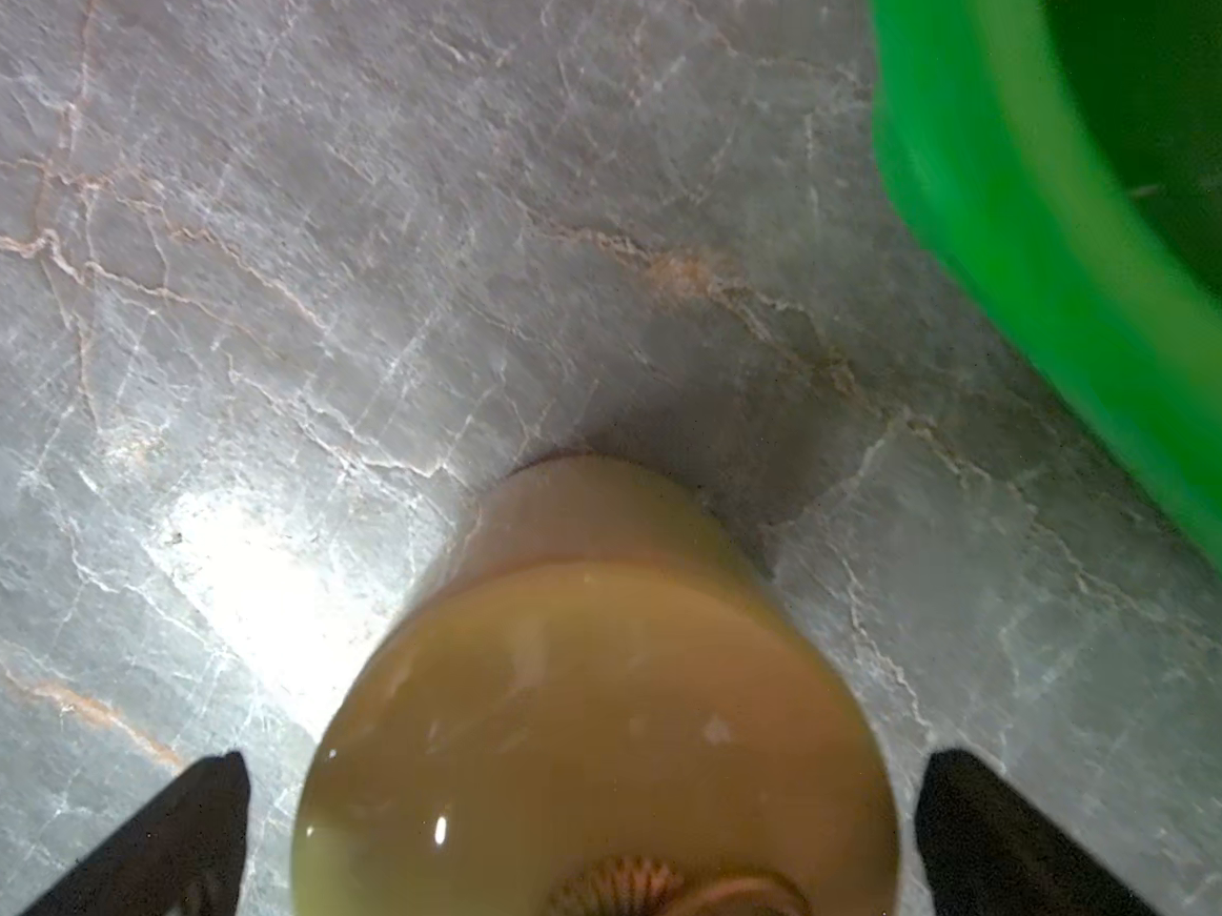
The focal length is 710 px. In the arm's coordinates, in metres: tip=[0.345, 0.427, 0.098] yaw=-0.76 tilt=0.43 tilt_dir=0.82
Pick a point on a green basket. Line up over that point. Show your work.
Green basket: pixel (1183, 375)
Spot straight below the gripper: (575, 801)
Error right in the picture ≈ 0.063 m
Error up in the picture ≈ 0.054 m
Picture right, in the arm's axes = (cos(yaw), sin(yaw)) = (cos(-0.76), sin(-0.76)) = (0.725, -0.689)
Picture up, in the arm's axes = (-sin(yaw), cos(yaw)) = (0.689, 0.725)
Move = error right × picture right + error up × picture up = 0.063 × (0.725, -0.689) + 0.054 × (0.689, 0.725) = (0.083, -0.004) m
New position = tip + move = (0.345, 0.427) + (0.083, -0.004) = (0.428, 0.423) m
Length of the move = √(0.083² + (-0.004)²) = 0.083 m
Lined up already (within 0.02 m)? 0.083 ≥ 0.02, so no
